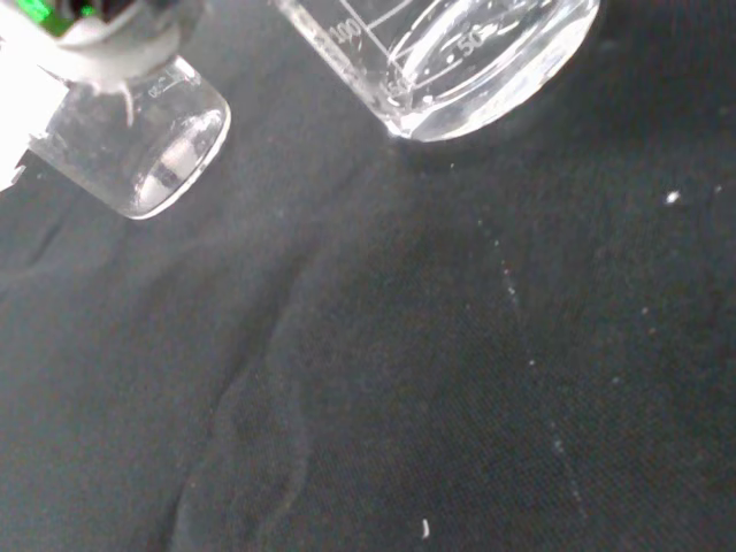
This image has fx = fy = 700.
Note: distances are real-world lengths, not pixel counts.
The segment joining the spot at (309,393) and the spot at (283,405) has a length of 7 mm.
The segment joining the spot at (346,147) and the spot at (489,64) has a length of 59 mm.
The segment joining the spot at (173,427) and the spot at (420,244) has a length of 77 mm.
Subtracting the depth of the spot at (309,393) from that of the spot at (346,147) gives 55 mm.
